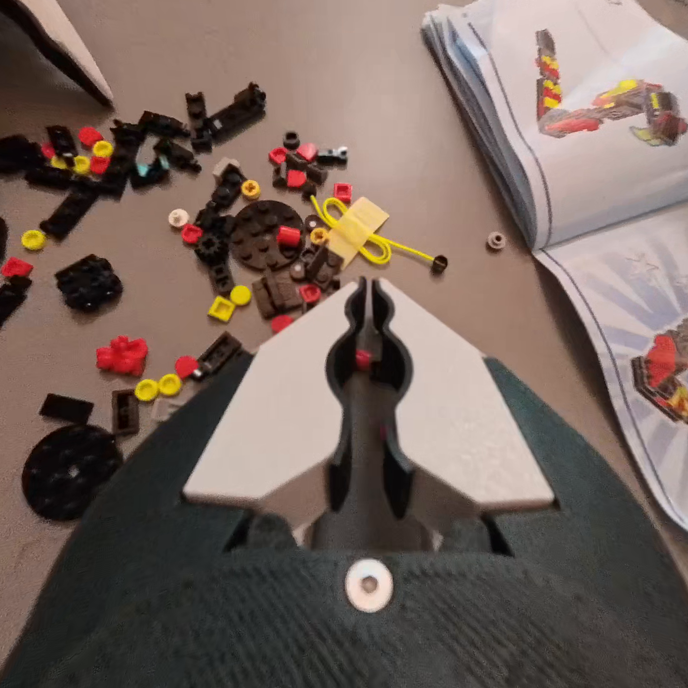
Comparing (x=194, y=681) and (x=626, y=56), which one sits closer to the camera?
(x=194, y=681)

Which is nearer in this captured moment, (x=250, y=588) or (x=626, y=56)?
(x=250, y=588)

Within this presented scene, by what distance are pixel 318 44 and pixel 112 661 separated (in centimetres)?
23.3

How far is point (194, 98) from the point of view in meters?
0.18

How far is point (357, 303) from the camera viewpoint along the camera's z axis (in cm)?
12.2

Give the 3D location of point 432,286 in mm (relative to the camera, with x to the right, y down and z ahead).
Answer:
(40, -25, 165)

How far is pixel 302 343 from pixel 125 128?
14.6 cm

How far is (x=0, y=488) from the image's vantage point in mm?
152

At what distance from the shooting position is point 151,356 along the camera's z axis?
16.0cm

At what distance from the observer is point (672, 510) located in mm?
144

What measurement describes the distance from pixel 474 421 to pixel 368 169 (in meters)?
0.14

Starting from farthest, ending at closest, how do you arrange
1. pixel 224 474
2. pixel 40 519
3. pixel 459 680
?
1. pixel 40 519
2. pixel 224 474
3. pixel 459 680

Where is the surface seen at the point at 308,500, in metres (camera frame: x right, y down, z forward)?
(-0.006, 0.027, 0.072)

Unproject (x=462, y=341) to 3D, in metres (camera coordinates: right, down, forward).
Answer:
(0.031, -0.001, 0.098)

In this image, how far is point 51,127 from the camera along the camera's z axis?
0.17m

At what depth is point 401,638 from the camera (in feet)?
0.16

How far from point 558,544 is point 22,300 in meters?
0.20

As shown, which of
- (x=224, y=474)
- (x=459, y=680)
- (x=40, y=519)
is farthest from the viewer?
(x=40, y=519)

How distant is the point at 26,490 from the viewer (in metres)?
0.15

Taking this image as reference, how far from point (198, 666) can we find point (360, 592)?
2.0cm

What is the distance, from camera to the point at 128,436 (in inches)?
6.10

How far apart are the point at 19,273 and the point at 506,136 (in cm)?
20.7
